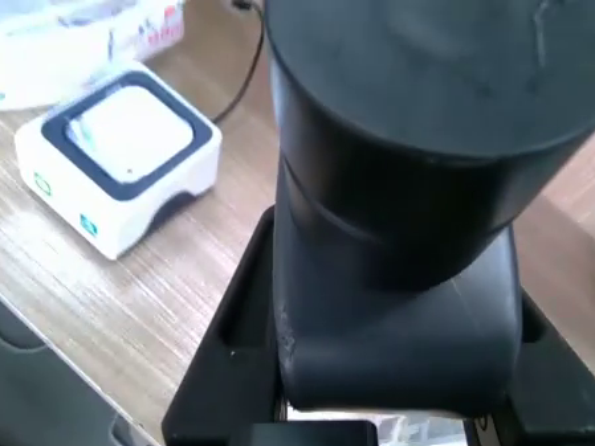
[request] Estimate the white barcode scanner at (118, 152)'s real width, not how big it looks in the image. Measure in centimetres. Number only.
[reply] 12.7
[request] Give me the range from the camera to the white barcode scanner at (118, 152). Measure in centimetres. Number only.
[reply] 30.2
